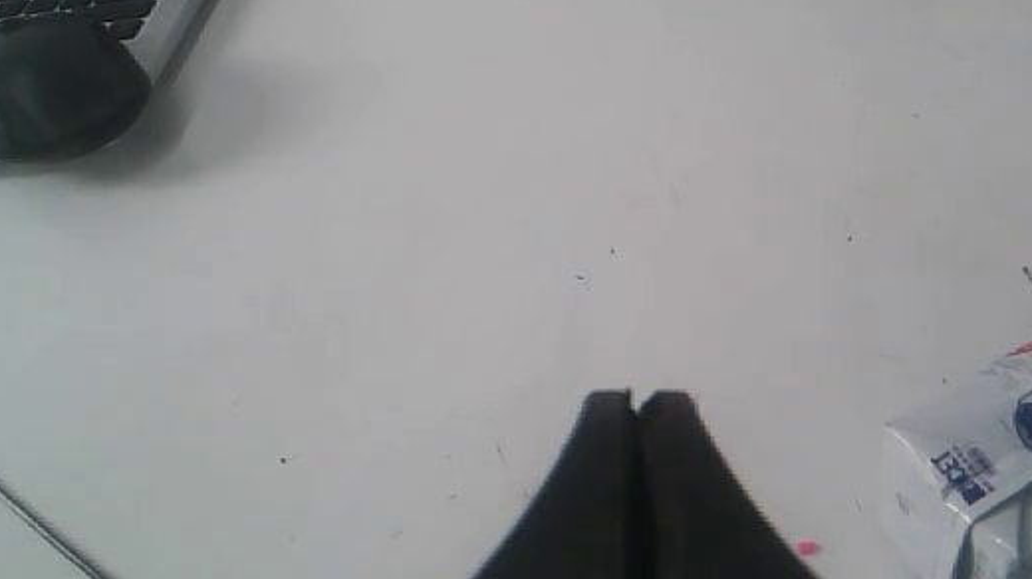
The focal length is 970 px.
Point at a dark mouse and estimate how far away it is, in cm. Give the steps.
Pixel: (72, 88)
Edges: (70, 18), (70, 157)
Apparent size = 157 - 18 = 139 px
True size ~ 6.0 cm
Distance from the camera = focal length * true size / apparent size = 970 * 6.0 / 139 = 41.9 cm
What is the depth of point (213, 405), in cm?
30.6
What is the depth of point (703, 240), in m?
0.33
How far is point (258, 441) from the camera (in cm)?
29.2
